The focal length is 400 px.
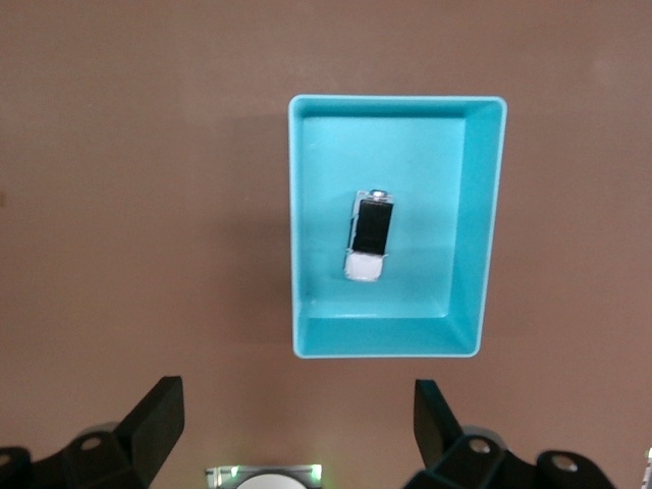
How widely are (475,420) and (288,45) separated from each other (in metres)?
0.638

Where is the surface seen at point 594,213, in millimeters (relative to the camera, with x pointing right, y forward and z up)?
(383, 563, 47)

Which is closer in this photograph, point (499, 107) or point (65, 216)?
point (499, 107)

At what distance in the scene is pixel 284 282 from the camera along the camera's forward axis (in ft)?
1.924

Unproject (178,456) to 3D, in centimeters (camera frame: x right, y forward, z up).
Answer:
(-25.3, 66.2, -35.7)

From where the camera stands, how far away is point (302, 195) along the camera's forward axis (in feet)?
1.777

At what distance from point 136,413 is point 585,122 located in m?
0.620

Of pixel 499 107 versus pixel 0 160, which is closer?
pixel 499 107

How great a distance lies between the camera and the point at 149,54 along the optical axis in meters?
0.506

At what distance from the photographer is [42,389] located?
0.625 m

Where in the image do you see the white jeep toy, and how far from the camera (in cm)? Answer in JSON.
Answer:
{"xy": [371, 236], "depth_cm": 51.9}

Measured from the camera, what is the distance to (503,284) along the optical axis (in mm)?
588

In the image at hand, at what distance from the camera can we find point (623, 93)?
0.523 metres

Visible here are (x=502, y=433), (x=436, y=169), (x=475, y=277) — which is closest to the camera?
(x=475, y=277)

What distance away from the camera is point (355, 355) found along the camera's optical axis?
0.509 metres

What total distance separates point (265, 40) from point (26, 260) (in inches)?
18.30

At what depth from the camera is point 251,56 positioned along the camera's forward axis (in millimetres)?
509

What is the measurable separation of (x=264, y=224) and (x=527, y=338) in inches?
17.35

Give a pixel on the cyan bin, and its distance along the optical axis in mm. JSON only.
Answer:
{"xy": [432, 194], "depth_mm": 555}
